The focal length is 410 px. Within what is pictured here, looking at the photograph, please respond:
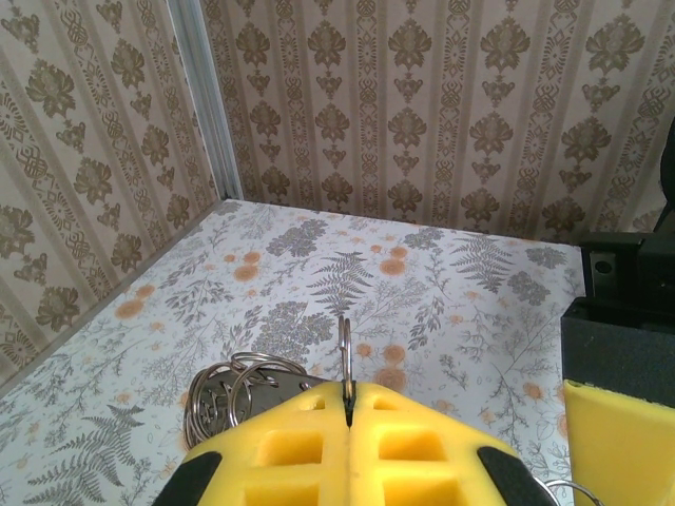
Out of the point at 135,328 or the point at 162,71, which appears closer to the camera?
the point at 135,328

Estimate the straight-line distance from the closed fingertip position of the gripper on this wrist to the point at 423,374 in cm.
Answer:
42.7

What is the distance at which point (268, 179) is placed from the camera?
2.934ft

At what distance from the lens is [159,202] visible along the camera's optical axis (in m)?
0.76

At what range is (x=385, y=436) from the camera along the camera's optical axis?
0.07 m

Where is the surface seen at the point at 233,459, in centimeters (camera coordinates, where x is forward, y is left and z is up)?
(6.3, 1.6, -3.1)

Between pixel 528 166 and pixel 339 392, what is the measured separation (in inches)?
27.55

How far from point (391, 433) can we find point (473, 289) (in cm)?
56.8

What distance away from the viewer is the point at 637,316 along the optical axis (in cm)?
15.1

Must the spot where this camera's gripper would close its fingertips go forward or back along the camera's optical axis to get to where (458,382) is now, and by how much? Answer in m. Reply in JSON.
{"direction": "forward", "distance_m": 0.389}

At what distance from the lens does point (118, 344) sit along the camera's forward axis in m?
0.56

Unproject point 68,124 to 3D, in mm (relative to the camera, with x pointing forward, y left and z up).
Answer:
(572, 385, 181)

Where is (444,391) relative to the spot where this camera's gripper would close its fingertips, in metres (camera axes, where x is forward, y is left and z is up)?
(0.380, -0.118, -0.125)

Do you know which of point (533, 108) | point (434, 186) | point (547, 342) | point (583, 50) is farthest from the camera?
point (434, 186)

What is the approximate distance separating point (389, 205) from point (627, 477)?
2.400ft

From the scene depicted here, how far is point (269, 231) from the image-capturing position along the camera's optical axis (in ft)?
2.53

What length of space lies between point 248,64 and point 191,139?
18.5 centimetres

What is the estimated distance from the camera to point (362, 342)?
1.776 feet

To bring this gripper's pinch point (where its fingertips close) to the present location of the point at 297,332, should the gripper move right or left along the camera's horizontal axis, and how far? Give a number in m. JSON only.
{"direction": "left", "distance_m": 0.061}

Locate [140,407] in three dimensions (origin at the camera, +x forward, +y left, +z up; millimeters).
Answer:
(480, 236, -181)

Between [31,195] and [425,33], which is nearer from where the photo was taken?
[31,195]

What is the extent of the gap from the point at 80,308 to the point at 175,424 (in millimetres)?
300

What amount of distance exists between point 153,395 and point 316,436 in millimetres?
496

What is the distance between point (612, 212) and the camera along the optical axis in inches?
26.81

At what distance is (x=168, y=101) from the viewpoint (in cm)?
73.9

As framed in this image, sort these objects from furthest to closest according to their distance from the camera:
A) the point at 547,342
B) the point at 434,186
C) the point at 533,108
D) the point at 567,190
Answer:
the point at 434,186, the point at 567,190, the point at 533,108, the point at 547,342

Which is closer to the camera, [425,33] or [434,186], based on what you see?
[425,33]
